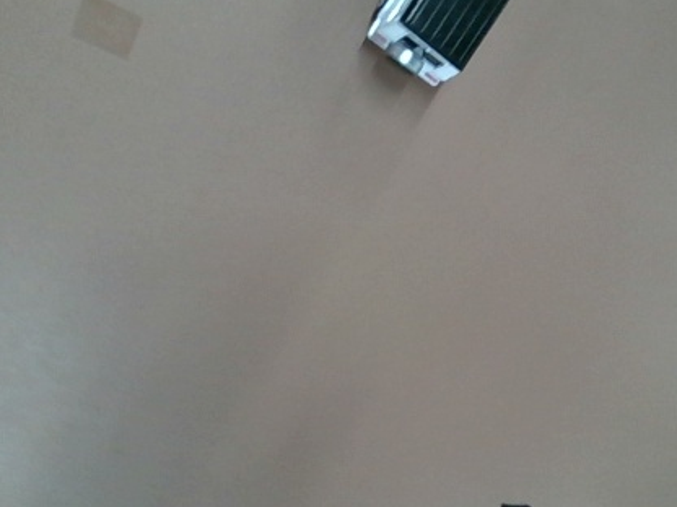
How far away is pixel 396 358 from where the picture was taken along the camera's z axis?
0.42 metres

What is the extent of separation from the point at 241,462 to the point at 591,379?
0.842 feet

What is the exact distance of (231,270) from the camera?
1.244 feet

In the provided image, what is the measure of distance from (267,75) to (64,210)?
13.5 cm

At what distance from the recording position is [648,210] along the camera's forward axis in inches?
16.81

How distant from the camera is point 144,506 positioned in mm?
406

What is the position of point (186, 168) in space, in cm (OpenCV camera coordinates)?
(-8.5, -4.8, 35.9)

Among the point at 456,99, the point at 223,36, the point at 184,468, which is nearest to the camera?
the point at 223,36

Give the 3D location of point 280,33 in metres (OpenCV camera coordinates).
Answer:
(-0.031, -0.121, 0.352)

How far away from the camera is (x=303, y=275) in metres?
0.39

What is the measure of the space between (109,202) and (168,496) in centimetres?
19.5

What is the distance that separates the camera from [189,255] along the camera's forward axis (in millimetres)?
372

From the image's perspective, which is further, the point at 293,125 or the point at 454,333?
the point at 454,333

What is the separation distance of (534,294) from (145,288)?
0.25 m

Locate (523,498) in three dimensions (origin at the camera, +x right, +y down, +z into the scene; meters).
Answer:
(0.141, 0.187, 0.467)

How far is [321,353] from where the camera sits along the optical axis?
40.4cm

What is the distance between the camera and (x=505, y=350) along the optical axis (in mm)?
432

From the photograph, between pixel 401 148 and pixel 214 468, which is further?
pixel 214 468

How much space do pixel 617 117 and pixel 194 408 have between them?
0.33 metres

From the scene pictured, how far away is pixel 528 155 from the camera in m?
0.40

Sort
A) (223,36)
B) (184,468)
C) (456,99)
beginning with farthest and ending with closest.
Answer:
(184,468)
(456,99)
(223,36)

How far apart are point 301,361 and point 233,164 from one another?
0.430 feet

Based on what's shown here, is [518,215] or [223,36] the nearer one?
[223,36]
